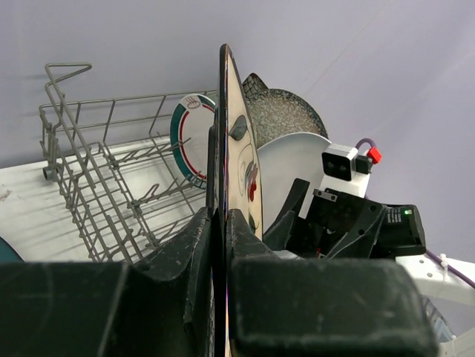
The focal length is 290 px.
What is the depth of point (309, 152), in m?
0.492
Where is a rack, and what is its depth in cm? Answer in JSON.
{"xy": [128, 195], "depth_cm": 59.6}
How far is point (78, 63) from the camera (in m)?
0.428
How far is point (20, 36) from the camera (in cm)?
36.5
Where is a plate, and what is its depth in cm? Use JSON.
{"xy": [194, 114], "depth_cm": 61.4}
